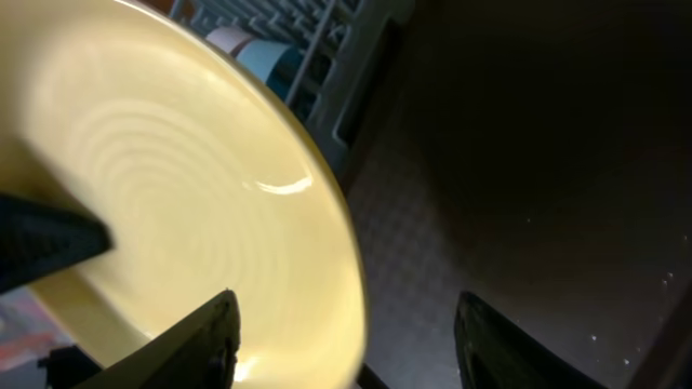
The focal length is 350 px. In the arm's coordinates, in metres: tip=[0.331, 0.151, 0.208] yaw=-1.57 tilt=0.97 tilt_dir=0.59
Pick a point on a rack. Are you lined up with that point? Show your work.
Rack: at (357, 65)
Spot straight below the gripper: (533, 316)
Error right in the picture ≈ -0.126 m
Error up in the picture ≈ 0.256 m
Picture right, in the arm's axes = (cos(yaw), sin(yaw)) = (cos(-1.57), sin(-1.57)) = (0.001, -1.000)
Picture up, in the arm's axes = (-sin(yaw), cos(yaw)) = (1.000, 0.001)
Move = error right × picture right + error up × picture up = -0.126 × (0.001, -1.000) + 0.256 × (1.000, 0.001) = (0.256, 0.126) m
Goal = tip + move = (0.331, 0.151) + (0.256, 0.126) = (0.587, 0.277) m
Distance to move = √(0.256² + 0.126²) = 0.285 m
Lined up (within 0.02 m)? 0.285 ≥ 0.02, so no
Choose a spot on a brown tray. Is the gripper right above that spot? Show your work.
Brown tray: at (519, 162)
Spot straight below the gripper: (533, 316)
Error right in the picture ≈ 0.008 m (as if seen from straight overhead; perspective puts the point's pixel left of the landing spot)
Error up in the picture ≈ 0.119 m
Picture right, in the arm's axes = (cos(yaw), sin(yaw)) = (cos(-1.57), sin(-1.57)) = (0.001, -1.000)
Picture up, in the arm's axes = (-sin(yaw), cos(yaw)) = (1.000, 0.001)
Move = error right × picture right + error up × picture up = 0.008 × (0.001, -1.000) + 0.119 × (1.000, 0.001) = (0.119, -0.008) m
Goal = tip + move = (0.331, 0.151) + (0.119, -0.008) = (0.450, 0.143) m
Distance to move = √(0.119² + (-0.008)²) = 0.119 m
Lined up (within 0.02 m)? 0.119 ≥ 0.02, so no
